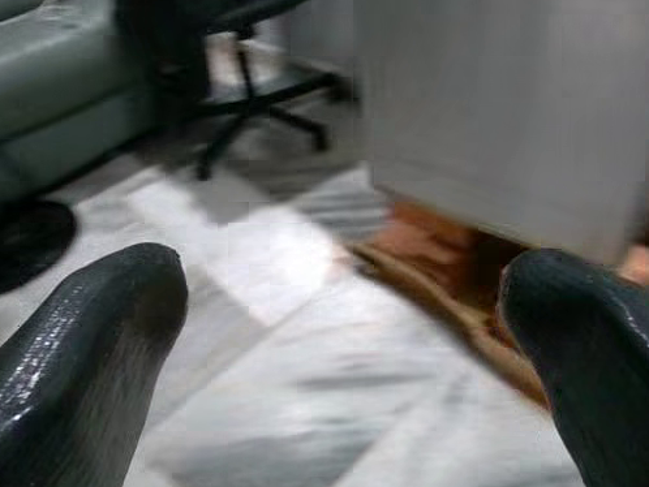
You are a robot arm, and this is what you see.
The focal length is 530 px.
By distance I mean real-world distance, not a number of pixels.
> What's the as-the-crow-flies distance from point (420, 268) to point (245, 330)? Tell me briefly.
roughly 14.1 in
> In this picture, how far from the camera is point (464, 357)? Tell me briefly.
36.6 in from the camera.
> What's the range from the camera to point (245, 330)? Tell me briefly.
Looks like 41.0 in.
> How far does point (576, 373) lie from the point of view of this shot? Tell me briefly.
About 3.2 in from the camera.
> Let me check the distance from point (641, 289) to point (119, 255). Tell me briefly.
Best guess: 3.1 in.
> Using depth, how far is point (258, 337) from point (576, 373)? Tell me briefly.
About 38.2 in apart.
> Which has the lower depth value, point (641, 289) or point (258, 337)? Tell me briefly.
point (641, 289)
